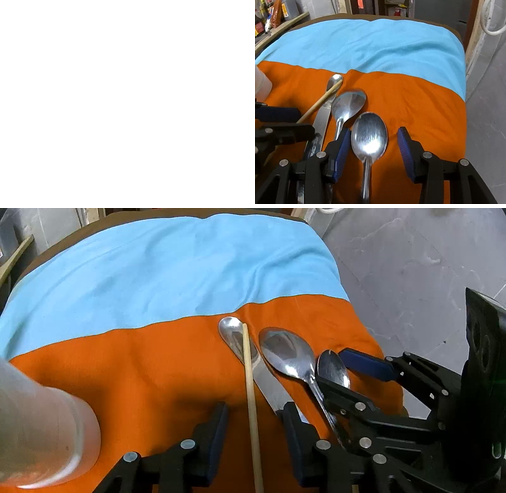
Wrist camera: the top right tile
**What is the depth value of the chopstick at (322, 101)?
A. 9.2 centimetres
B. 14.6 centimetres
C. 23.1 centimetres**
B

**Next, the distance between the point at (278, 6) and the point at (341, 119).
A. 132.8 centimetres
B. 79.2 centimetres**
B

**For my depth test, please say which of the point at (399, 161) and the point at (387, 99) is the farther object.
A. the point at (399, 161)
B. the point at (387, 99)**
B

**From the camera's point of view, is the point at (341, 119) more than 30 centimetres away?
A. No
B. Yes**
A

